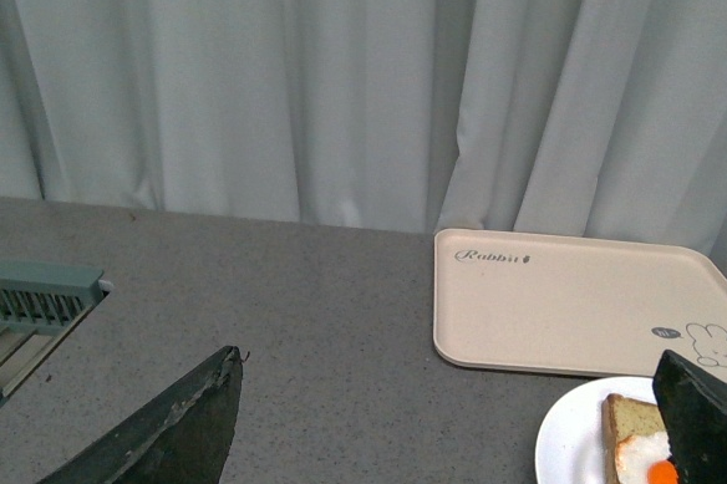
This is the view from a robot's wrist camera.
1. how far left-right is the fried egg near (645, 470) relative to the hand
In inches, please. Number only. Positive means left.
-6.8
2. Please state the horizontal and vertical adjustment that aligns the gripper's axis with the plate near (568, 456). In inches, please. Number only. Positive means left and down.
-4.9, 9.7
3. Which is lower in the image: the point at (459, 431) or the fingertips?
the point at (459, 431)
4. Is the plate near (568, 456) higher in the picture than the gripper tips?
no
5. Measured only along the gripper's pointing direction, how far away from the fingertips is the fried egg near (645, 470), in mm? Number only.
163
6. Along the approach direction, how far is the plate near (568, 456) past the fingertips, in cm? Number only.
18.4
